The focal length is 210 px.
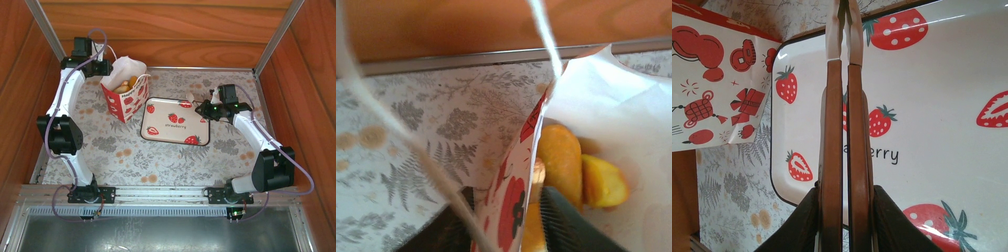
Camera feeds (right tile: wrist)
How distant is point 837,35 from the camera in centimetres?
10.2

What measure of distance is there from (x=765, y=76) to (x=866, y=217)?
33.8cm

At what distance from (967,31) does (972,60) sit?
2.8cm

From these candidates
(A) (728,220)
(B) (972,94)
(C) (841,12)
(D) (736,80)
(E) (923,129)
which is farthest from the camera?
(A) (728,220)

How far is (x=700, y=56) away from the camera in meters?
0.269

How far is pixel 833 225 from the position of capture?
7.3 centimetres

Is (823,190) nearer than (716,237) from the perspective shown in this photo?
Yes

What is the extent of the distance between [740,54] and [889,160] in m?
0.265

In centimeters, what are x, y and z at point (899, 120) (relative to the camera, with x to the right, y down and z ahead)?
(6.7, -0.8, 23.3)

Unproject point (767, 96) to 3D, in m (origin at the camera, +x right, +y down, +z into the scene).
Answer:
(-0.139, -0.059, 0.388)

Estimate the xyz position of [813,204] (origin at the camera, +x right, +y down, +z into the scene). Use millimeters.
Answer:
(-10, 28, 74)

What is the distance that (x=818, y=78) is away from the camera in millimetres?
308

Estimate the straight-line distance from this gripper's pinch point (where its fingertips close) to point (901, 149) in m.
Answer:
0.152

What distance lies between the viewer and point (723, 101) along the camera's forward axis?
1.047 feet

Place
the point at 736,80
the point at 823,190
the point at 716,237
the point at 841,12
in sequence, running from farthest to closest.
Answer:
the point at 716,237, the point at 736,80, the point at 841,12, the point at 823,190

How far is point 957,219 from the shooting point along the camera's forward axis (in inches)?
7.82

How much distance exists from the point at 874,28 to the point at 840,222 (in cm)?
23.1

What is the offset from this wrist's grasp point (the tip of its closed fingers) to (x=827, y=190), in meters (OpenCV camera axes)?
(-0.007, -0.009, -0.019)

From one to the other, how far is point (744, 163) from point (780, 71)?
23.5cm

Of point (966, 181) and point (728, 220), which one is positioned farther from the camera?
point (728, 220)

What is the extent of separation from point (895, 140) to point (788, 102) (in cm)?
19.8

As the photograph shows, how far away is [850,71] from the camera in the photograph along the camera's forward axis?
0.326ft

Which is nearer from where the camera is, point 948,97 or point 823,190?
point 823,190

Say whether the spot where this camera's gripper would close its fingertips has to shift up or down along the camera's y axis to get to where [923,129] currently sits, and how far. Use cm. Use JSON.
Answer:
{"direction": "up", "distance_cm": 3.1}

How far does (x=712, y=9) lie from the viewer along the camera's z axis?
21.14 inches

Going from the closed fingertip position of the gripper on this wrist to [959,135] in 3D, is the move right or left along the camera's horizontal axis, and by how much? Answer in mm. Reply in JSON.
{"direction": "right", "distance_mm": 113}

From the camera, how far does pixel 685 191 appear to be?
67.8 centimetres
